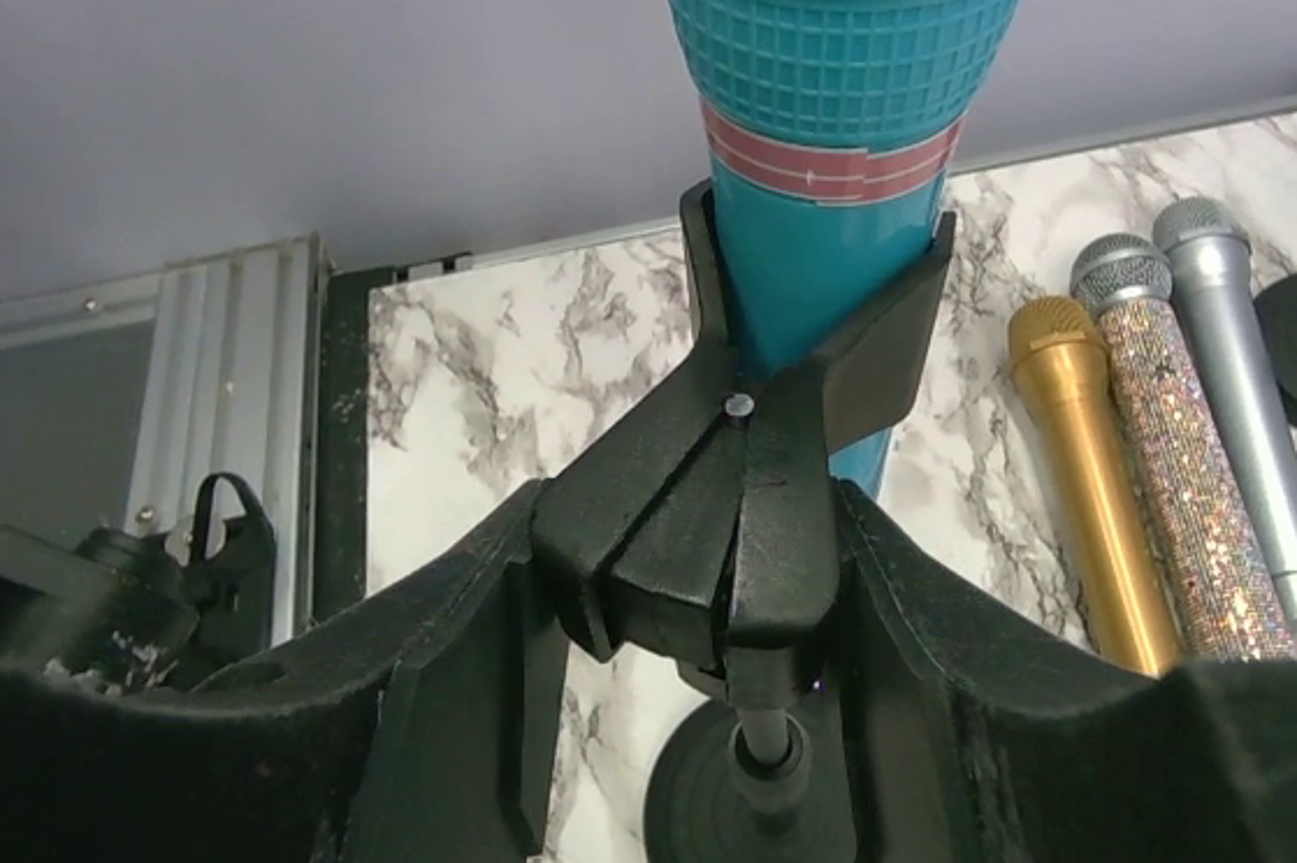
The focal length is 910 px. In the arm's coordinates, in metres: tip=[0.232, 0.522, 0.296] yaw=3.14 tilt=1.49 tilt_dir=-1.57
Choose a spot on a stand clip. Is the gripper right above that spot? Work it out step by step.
Stand clip: pixel (732, 492)
Spot straight below the gripper: (695, 501)
Offset right in the image ≈ 0.008 m
Offset up in the image ≈ -0.015 m
Image right, in the arm's axes = (cos(yaw), sin(yaw)) = (cos(3.14), sin(3.14)) = (-1.000, 0.002)
Image up, in the arm's axes = (-sin(yaw), cos(yaw)) = (-0.002, -1.000)
Move = offset right × image right + offset up × image up = 0.008 × (-1.000, 0.002) + (-0.015) × (-0.002, -1.000) = (-0.008, 0.015) m
New position = tip + move = (0.232, 0.522) + (-0.008, 0.015) = (0.224, 0.537) m
Distance to move = √((-0.008)² + 0.015²) = 0.017 m
Lined up (within 0.02 m)? 0.017 < 0.02, so yes
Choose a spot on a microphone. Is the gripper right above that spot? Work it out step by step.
Microphone: pixel (854, 5)
Spot straight below the gripper: (695, 501)
Offset right in the image ≈ 0.022 m
Offset up in the image ≈ 0.013 m
Image right, in the arm's axes = (cos(yaw), sin(yaw)) = (cos(3.14), sin(3.14)) = (-1.000, 0.002)
Image up, in the arm's axes = (-sin(yaw), cos(yaw)) = (-0.002, -1.000)
Move = offset right × image right + offset up × image up = 0.022 × (-1.000, 0.002) + 0.013 × (-0.002, -1.000) = (-0.022, -0.013) m
New position = tip + move = (0.232, 0.522) + (-0.022, -0.013) = (0.210, 0.509) m
Distance to move = √((-0.022)² + (-0.013)²) = 0.026 m
Lined up (within 0.02 m)? 0.026 ≥ 0.02, so no
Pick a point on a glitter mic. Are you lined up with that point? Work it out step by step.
Glitter mic: pixel (1191, 492)
Spot straight below the gripper: (695, 501)
Offset right in the image ≈ 0.203 m
Offset up in the image ≈ 0.120 m
Image right, in the arm's axes = (cos(yaw), sin(yaw)) = (cos(3.14), sin(3.14)) = (-1.000, 0.002)
Image up, in the arm's axes = (-sin(yaw), cos(yaw)) = (-0.002, -1.000)
Move = offset right × image right + offset up × image up = 0.203 × (-1.000, 0.002) + 0.120 × (-0.002, -1.000) = (-0.203, -0.120) m
New position = tip + move = (0.232, 0.522) + (-0.203, -0.120) = (0.029, 0.402) m
Distance to move = √((-0.203)² + (-0.120)²) = 0.236 m
Lined up (within 0.02 m)? 0.236 ≥ 0.02, so no
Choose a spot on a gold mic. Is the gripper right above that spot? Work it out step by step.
Gold mic: pixel (1093, 481)
Spot straight below the gripper: (695, 501)
Offset right in the image ≈ 0.163 m
Offset up in the image ≈ 0.130 m
Image right, in the arm's axes = (cos(yaw), sin(yaw)) = (cos(3.14), sin(3.14)) = (-1.000, 0.002)
Image up, in the arm's axes = (-sin(yaw), cos(yaw)) = (-0.002, -1.000)
Move = offset right × image right + offset up × image up = 0.163 × (-1.000, 0.002) + 0.130 × (-0.002, -1.000) = (-0.163, -0.130) m
New position = tip + move = (0.232, 0.522) + (-0.163, -0.130) = (0.069, 0.392) m
Distance to move = √((-0.163)² + (-0.130)²) = 0.208 m
Lined up (within 0.02 m)? 0.208 ≥ 0.02, so no
